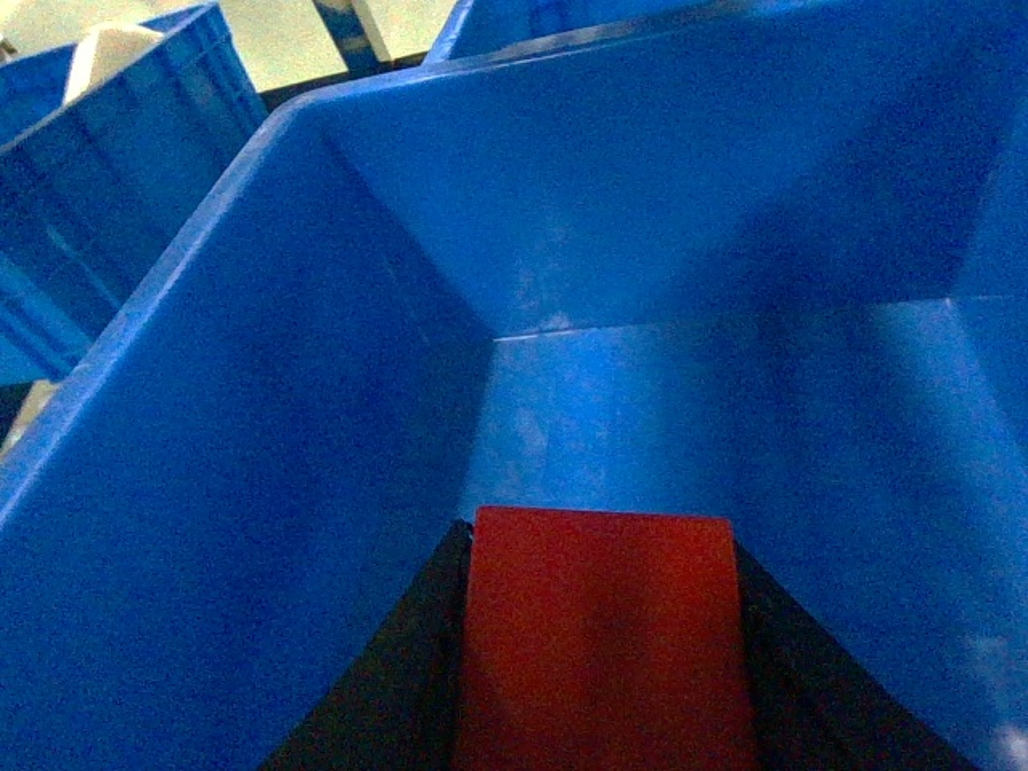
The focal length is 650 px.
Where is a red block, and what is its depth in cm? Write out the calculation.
Location: (604, 630)
Endpoints: (465, 639), (741, 639)
Size in the image = 741 - 465 = 276 px
True size ≈ 3.2 cm
Distance = focal length * true size / size in the image = 650 * 3.2 / 276 = 7.5 cm
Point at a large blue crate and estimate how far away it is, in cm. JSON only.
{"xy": [105, 172], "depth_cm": 52.2}
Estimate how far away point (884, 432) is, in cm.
31.0
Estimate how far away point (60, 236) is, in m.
0.475
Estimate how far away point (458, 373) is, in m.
0.403
